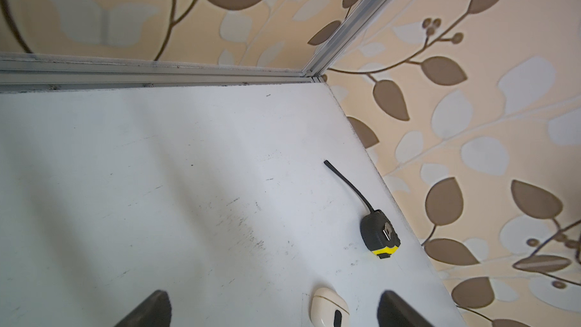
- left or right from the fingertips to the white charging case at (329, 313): right
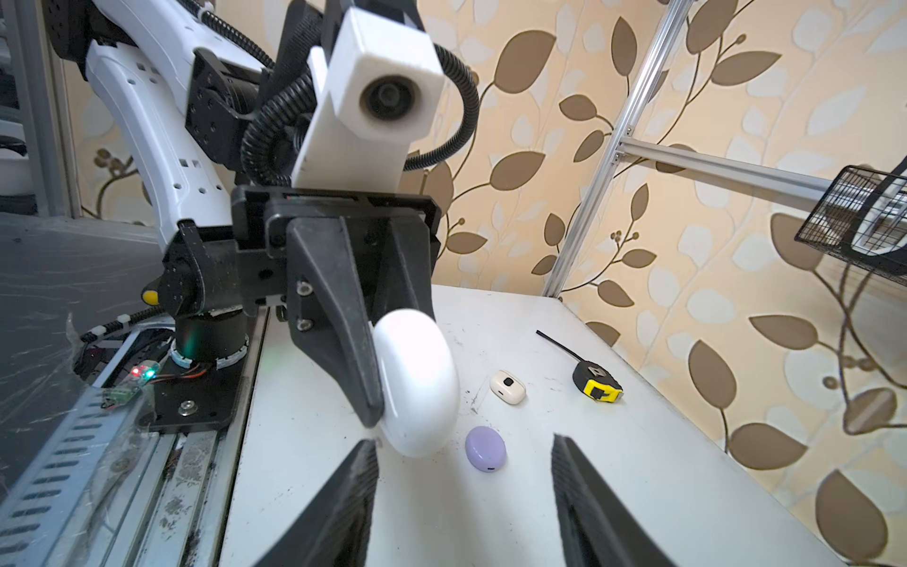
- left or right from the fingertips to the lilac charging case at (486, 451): right
